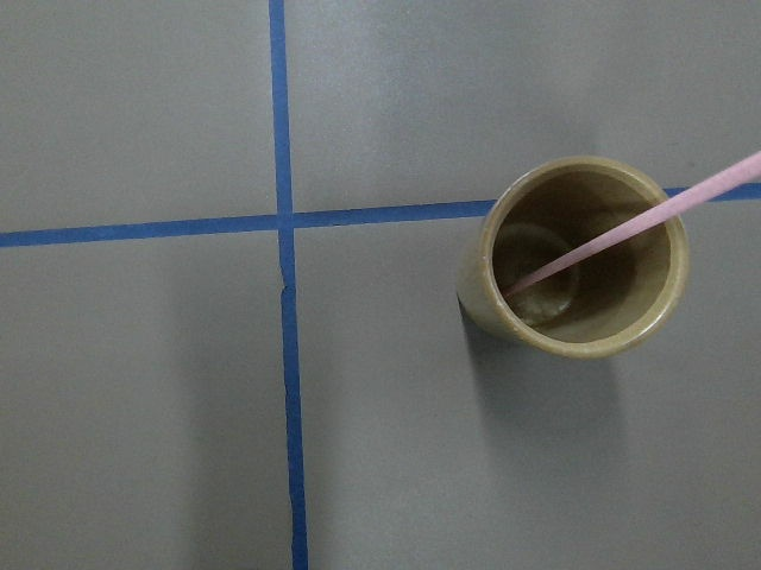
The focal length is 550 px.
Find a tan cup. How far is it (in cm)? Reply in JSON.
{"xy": [596, 309], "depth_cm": 29.3}
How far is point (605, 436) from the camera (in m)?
0.343
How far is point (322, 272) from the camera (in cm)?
35.8
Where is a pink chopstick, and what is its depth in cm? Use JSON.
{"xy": [741, 172], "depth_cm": 18.6}
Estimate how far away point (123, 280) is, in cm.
36.5
